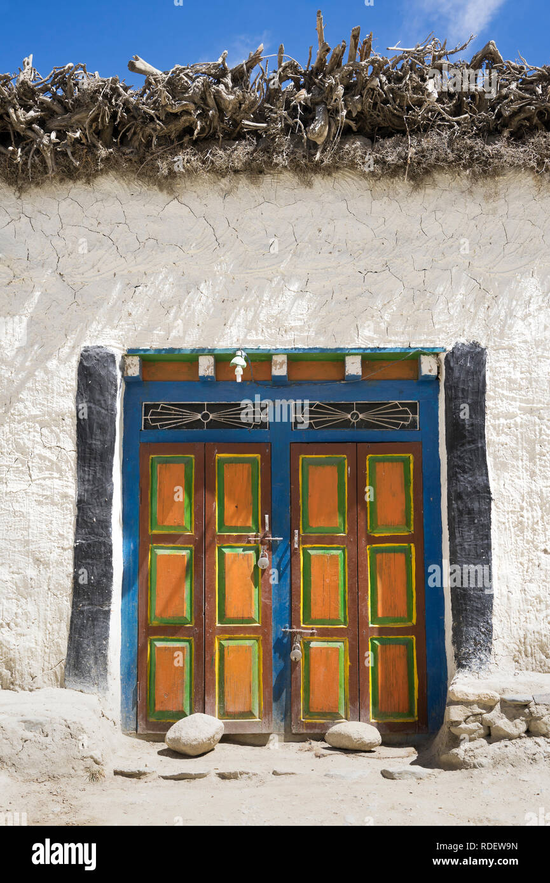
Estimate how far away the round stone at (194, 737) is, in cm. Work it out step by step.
Edges: (165, 734), (223, 734)
True span ≈ 38.4 cm
Span in pixels = 223 - 165 = 58 px
Focal length ≈ 700 px
Depth = focal length × true span / span in pixels = 700 × 38.4 / 58 = 463.4 cm
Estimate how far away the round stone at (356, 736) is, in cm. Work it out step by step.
Edges: (324, 735), (381, 739)
True span ≈ 38.9 cm
Span in pixels = √((381 - 324)² + (739 - 735)²) = 57 px
Depth = focal length × true span / span in pixels = 700 × 38.9 / 57 = 477.7 cm
